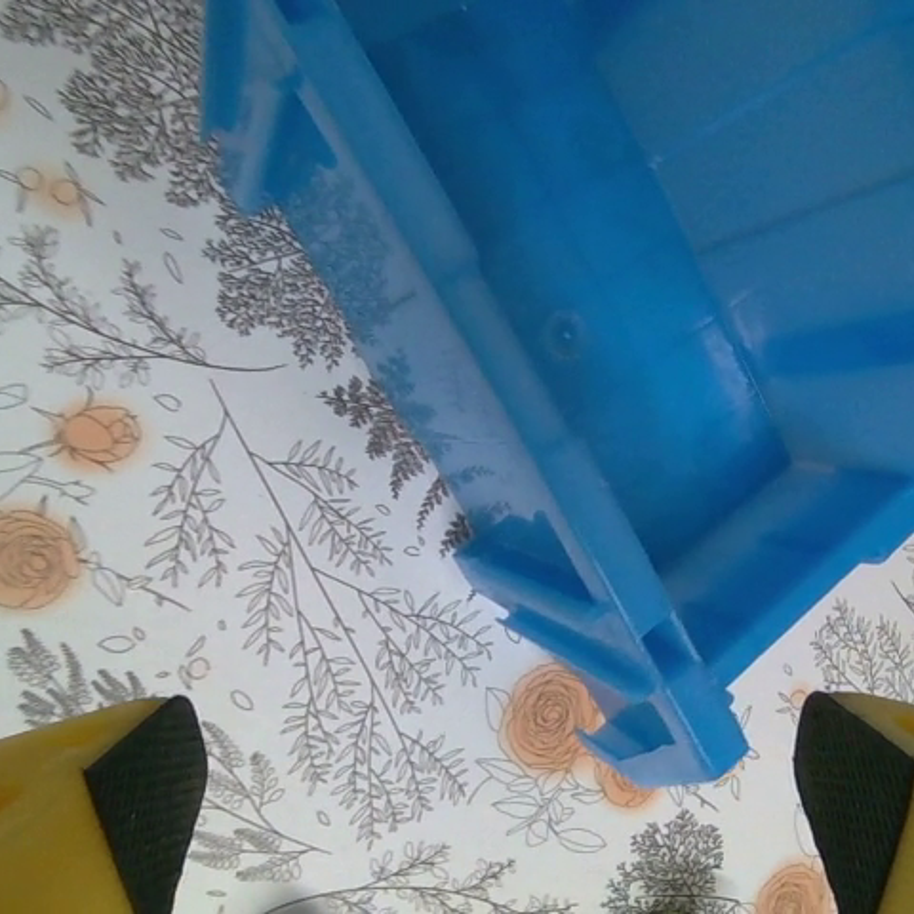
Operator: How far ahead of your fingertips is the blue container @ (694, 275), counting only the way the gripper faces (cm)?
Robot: about 21.2 centimetres
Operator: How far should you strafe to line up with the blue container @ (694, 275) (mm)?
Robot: 76 millimetres right
